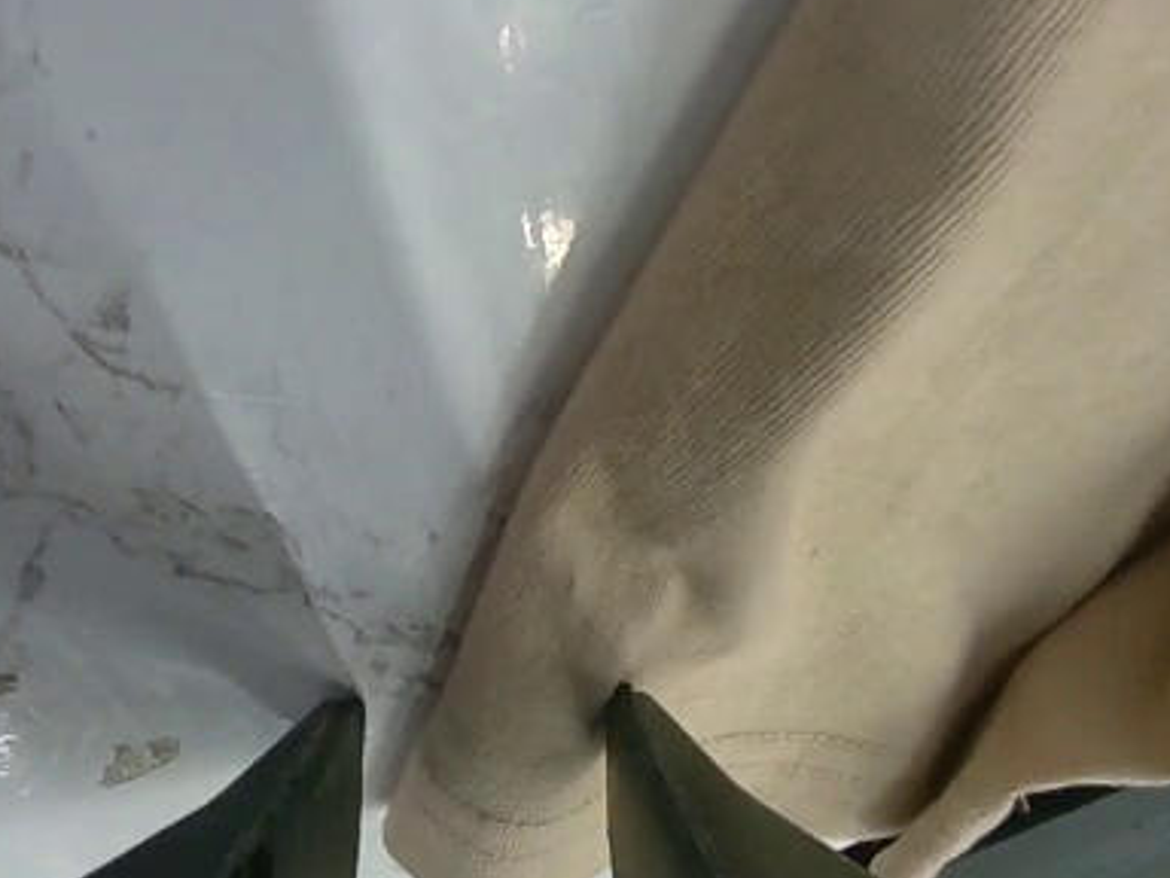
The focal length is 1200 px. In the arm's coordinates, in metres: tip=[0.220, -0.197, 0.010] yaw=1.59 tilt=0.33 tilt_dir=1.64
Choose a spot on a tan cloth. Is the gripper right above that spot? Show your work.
Tan cloth: pixel (997, 452)
Where the gripper would land: (476, 715)
Offset right in the image: about 0.068 m
Offset up in the image: about 0.024 m
Image right, in the arm's axes = (cos(yaw), sin(yaw)) = (cos(1.59), sin(1.59)) = (-0.019, 1.000)
Image up, in the arm's axes = (-sin(yaw), cos(yaw)) = (-1.000, -0.019)
Move = offset right * image right + offset up * image up = 0.068 * (-0.019, 1.000) + 0.024 * (-1.000, -0.019) = (-0.025, 0.068) m
Target = tip + move = (0.220, -0.197) + (-0.025, 0.068) = (0.195, -0.129) m
Distance to move = sqrt((-0.025)^2 + 0.068^2) = 0.072 m
Lined up (within 0.02 m)? 0.072 >= 0.02, so no
